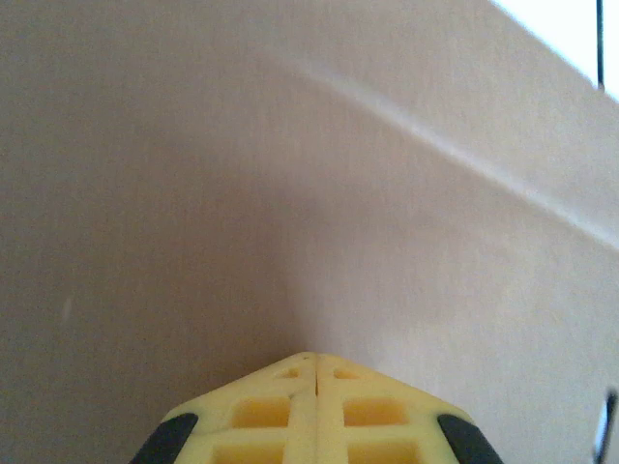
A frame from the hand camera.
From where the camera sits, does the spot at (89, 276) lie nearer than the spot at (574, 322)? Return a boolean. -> True
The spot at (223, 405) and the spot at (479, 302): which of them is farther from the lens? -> spot at (479, 302)
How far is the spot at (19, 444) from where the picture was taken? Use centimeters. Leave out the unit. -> 7.8
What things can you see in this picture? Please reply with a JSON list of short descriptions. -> ["brown cardboard-like surface", "yellow gripper fingers with dark edges", "bright white area in the top right corner", "thin dark object at the lower right edge"]
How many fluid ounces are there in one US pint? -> One US pint is 16 US fluid ounces.
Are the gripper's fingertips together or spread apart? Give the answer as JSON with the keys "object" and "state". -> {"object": "gripper fingertips", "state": "together"}
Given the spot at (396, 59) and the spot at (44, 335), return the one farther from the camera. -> spot at (396, 59)
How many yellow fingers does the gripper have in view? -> Two yellow fingers
